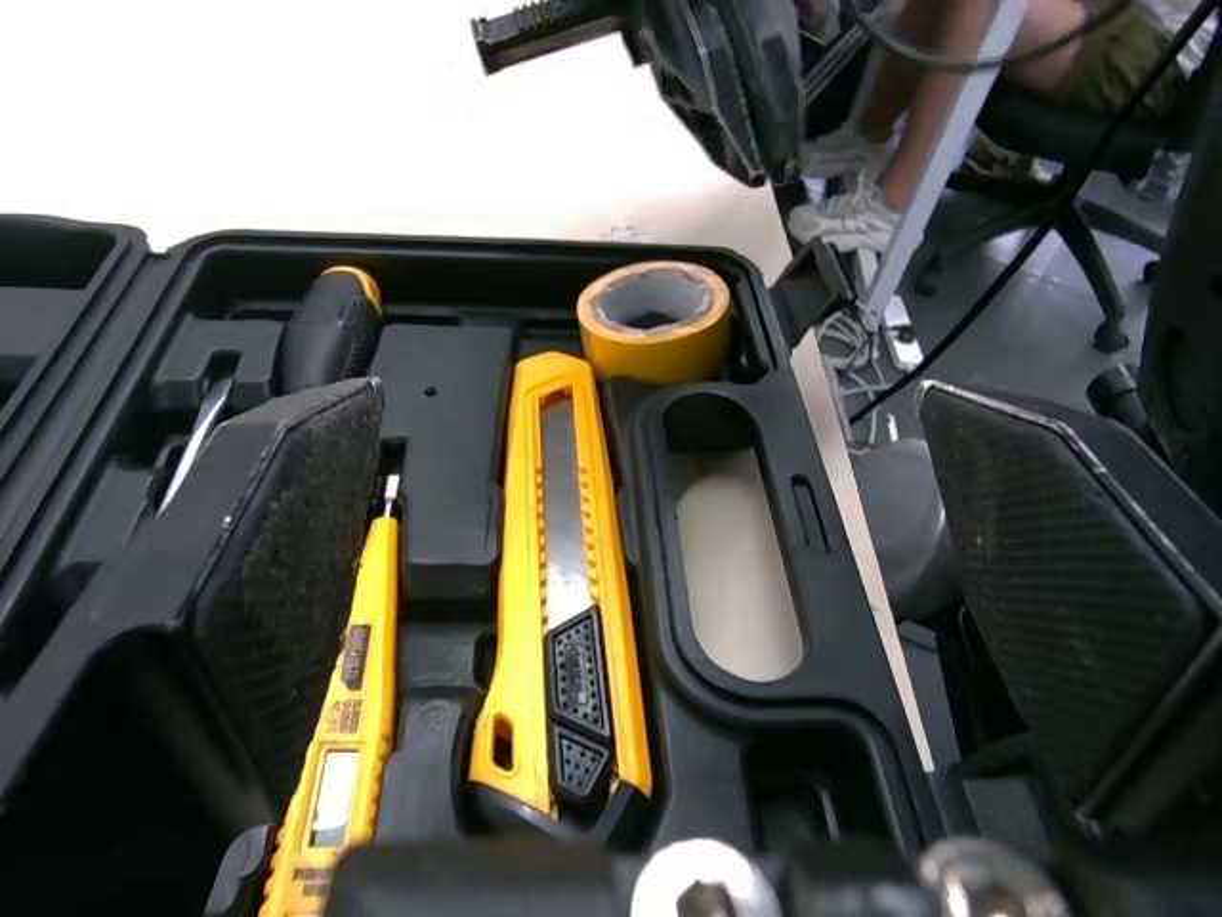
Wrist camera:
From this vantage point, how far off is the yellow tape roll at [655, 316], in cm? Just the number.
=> 23.2
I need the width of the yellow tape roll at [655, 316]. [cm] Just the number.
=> 4.4
